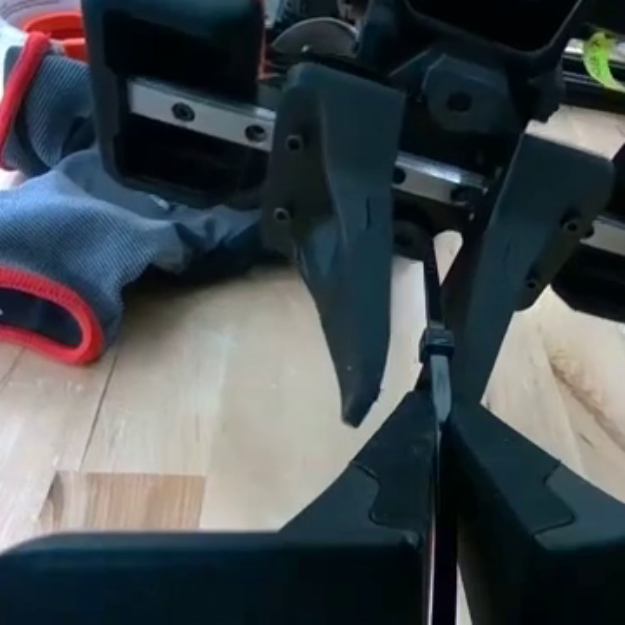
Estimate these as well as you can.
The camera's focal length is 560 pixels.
Once the photo is flipped top to bottom, which side of the frame holds the red cuff @ x=14, y=278, right or left?
=> left
If the photo were rotated 360 degrees, which side would the thin dark ziptie @ x=433, y=355 end up on, right or left?
=> right
Which side edge of the image does the red cuff @ x=14, y=278 manage to be nearer to than the thin dark ziptie @ x=433, y=355, right or left?
=> left
